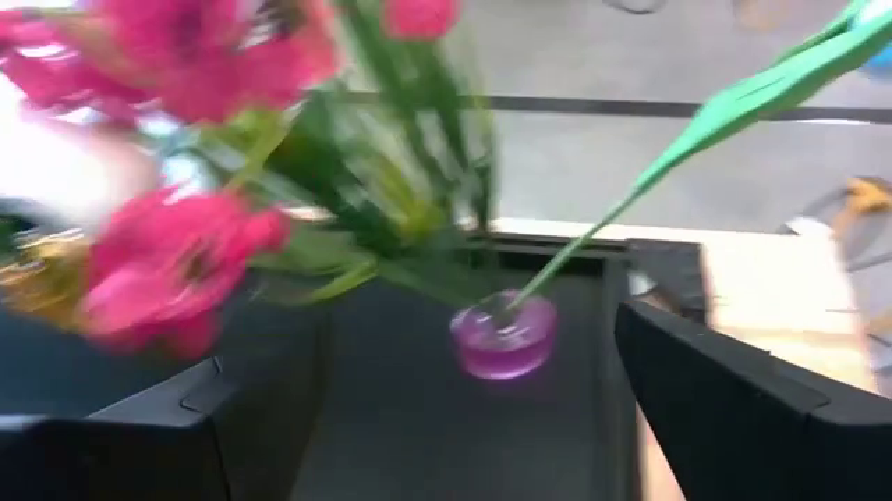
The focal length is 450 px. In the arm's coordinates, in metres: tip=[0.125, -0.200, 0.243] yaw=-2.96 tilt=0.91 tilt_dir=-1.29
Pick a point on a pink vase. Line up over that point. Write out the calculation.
Pink vase: at (503, 350)
Where the gripper would land: (502, 455)
Offset right in the picture ≈ 0.005 m
Offset up in the picture ≈ 0.063 m
Picture right, in the arm's axes = (cos(yaw), sin(yaw)) = (cos(-2.96), sin(-2.96)) = (-0.984, -0.181)
Picture up, in the arm's axes = (-sin(yaw), cos(yaw)) = (0.181, -0.984)
Move = offset right × picture right + offset up × picture up = 0.005 × (-0.984, -0.181) + 0.063 × (0.181, -0.984) = (0.006, -0.063) m
Target = tip + move = (0.125, -0.200) + (0.006, -0.063) = (0.131, -0.263) m
Distance to move = √(0.006² + (-0.063)²) = 0.063 m
Already lined up (within 0.02 m)? 0.063 ≥ 0.02, so no
